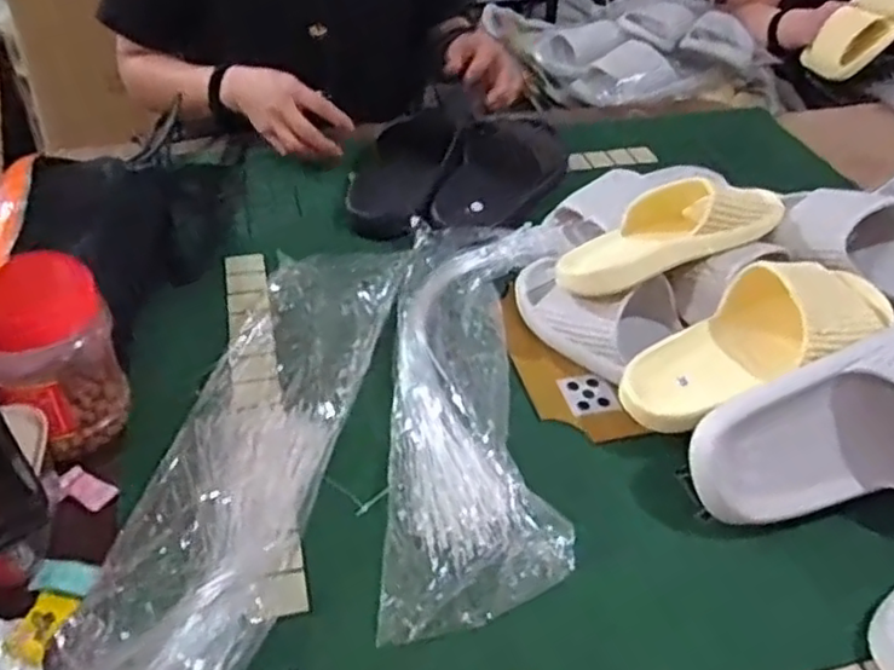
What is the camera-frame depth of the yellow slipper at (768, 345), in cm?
62.2
